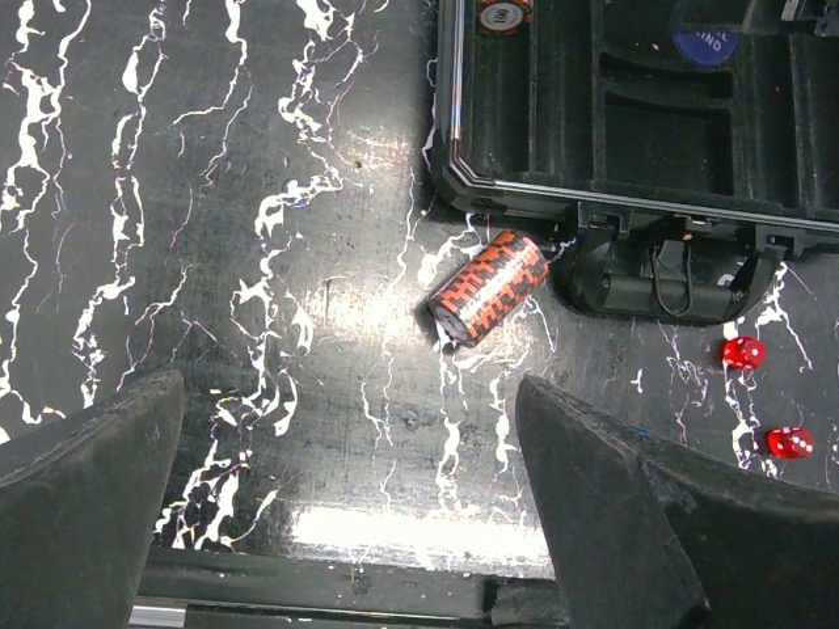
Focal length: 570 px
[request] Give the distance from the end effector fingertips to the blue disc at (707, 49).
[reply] around 35.9 centimetres
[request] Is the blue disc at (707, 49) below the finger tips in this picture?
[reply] no
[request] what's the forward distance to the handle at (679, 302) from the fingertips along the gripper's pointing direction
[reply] around 16.1 centimetres
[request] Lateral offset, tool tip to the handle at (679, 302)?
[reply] 21.3 centimetres right
